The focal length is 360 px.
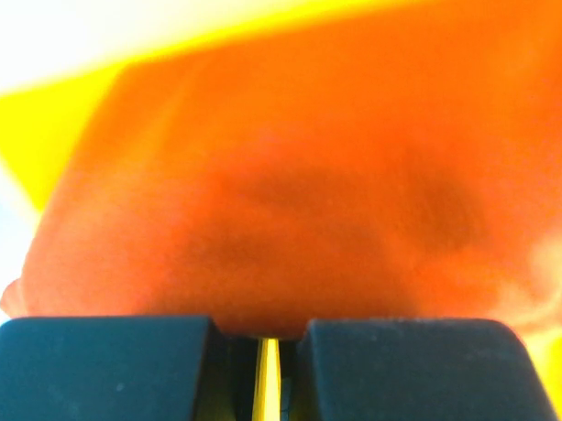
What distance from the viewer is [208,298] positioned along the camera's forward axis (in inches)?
3.02

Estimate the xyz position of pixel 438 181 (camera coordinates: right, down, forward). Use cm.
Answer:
(4.0, -0.7, 9.2)

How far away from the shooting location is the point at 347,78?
93 millimetres

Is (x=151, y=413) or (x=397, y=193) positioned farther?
(x=397, y=193)

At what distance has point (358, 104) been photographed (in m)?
0.093

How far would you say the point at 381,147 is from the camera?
92 mm

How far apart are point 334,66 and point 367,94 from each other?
11mm

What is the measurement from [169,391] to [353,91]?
83 mm

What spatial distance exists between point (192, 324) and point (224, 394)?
15mm

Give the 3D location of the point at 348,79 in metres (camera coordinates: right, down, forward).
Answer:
(0.017, -0.034, 0.093)

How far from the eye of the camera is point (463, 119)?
3.60 inches

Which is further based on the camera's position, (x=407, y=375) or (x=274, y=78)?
(x=274, y=78)

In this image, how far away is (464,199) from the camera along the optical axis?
3.66 inches

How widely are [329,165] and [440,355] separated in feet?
0.206

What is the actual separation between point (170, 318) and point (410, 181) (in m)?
0.074

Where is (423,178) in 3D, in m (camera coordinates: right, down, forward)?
(0.036, -0.008, 0.092)

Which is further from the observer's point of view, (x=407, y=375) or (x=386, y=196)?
(x=386, y=196)

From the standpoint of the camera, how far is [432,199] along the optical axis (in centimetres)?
9.2

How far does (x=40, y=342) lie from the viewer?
0.104ft

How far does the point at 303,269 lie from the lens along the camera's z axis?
0.081 metres

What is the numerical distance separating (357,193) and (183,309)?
1.91 inches
